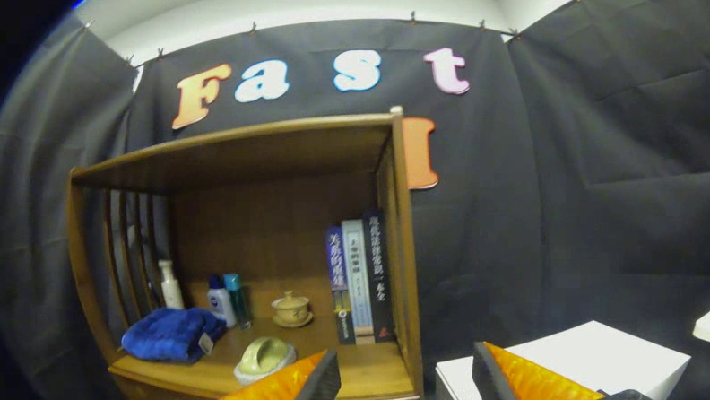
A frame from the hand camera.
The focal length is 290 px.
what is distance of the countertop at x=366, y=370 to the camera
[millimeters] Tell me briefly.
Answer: About 374 mm from the camera.
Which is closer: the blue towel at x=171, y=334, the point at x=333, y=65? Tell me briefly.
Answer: Closer: the blue towel at x=171, y=334
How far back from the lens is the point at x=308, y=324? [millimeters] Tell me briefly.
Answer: 609 mm from the camera.
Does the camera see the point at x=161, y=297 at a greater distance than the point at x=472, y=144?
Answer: No
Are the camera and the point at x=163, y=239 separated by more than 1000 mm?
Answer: No
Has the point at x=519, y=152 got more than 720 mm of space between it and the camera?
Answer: Yes
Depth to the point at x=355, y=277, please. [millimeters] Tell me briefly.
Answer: Estimated at 483 mm.
